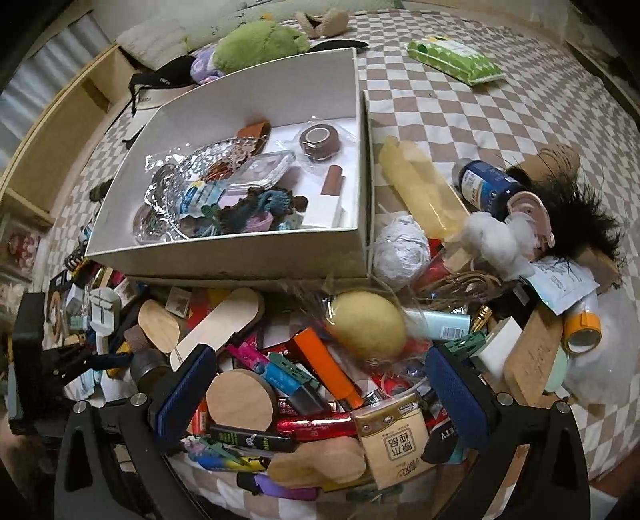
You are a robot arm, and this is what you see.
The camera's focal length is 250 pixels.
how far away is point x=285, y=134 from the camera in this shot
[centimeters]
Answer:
29.2 centimeters
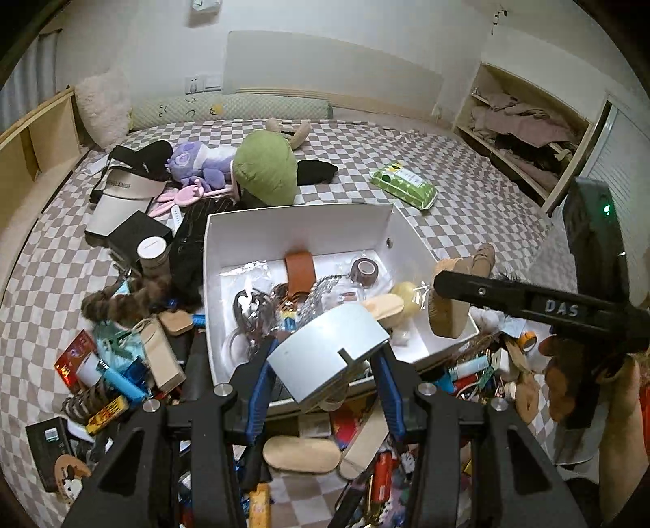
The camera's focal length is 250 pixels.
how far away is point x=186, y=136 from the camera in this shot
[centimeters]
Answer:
65.8 centimeters
